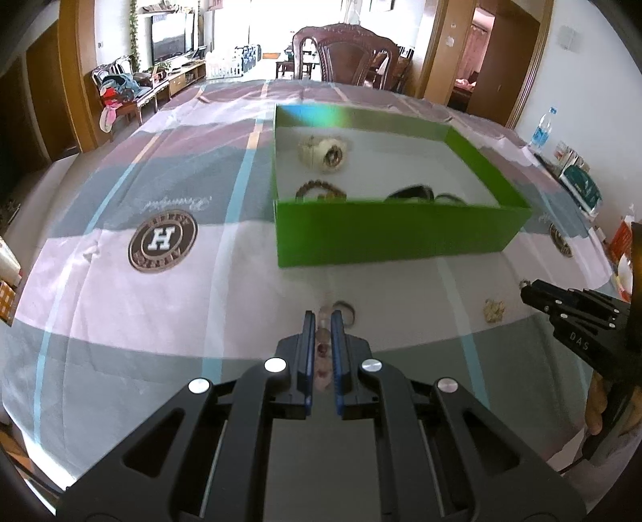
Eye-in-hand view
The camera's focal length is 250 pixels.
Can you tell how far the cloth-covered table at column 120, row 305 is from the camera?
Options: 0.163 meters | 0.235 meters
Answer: 0.163 meters
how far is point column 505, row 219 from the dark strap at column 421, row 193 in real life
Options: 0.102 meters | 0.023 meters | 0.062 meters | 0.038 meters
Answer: 0.102 meters
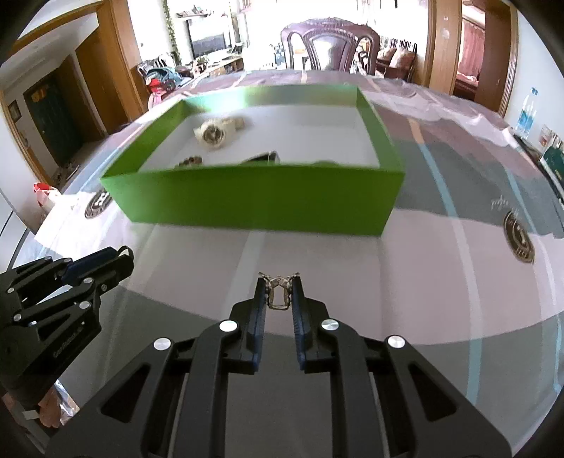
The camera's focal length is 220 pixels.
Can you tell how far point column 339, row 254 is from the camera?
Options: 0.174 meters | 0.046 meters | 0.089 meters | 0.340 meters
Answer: 0.174 meters
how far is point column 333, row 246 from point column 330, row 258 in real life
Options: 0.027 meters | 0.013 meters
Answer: 0.013 meters
